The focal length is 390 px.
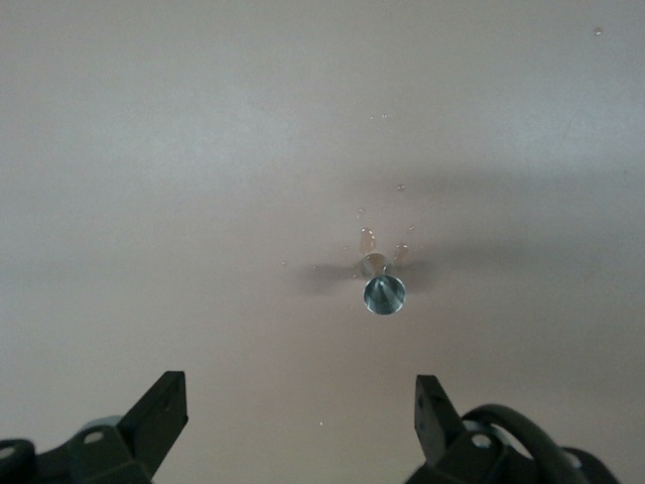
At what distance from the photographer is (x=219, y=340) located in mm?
583

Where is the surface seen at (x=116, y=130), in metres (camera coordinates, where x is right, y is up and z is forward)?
(-0.282, 0.156, 0.523)

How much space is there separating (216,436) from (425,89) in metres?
0.60

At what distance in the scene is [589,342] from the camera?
56.5 centimetres

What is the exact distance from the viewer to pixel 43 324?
58.7cm

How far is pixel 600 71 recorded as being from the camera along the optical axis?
48.7 centimetres

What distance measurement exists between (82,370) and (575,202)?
76.3 centimetres

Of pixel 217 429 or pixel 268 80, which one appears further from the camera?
pixel 217 429

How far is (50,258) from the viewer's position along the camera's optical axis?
0.56 m

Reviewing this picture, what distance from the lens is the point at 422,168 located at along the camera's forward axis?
20.47 inches

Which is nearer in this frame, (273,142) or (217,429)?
(273,142)

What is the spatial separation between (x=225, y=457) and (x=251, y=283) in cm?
30.0

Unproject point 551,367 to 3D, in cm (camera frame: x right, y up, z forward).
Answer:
(33.6, -18.0, 57.6)

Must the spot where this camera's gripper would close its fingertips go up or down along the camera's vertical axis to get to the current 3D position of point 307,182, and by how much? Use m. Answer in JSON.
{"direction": "up", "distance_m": 0.149}

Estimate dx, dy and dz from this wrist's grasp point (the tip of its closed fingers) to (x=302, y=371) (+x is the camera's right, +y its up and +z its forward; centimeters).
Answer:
(-2.4, -12.7, 42.6)

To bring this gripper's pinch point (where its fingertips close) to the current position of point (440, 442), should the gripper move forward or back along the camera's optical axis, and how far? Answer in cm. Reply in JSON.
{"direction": "back", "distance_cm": 4.6}

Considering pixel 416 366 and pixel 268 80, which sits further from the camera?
pixel 416 366

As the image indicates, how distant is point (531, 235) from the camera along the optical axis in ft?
1.75

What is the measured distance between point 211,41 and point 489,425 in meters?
0.52

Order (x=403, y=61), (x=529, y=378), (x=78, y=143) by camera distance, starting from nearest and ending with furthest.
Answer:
1. (x=403, y=61)
2. (x=78, y=143)
3. (x=529, y=378)

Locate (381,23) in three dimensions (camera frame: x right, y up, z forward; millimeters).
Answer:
(70, 278, 484)

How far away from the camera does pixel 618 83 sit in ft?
1.60

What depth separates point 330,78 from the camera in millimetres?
499

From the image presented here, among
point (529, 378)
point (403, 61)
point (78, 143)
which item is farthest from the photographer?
point (529, 378)

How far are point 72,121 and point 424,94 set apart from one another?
1.544 feet

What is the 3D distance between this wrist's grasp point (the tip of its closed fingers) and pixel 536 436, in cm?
8.8

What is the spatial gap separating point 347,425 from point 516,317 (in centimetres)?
30.3
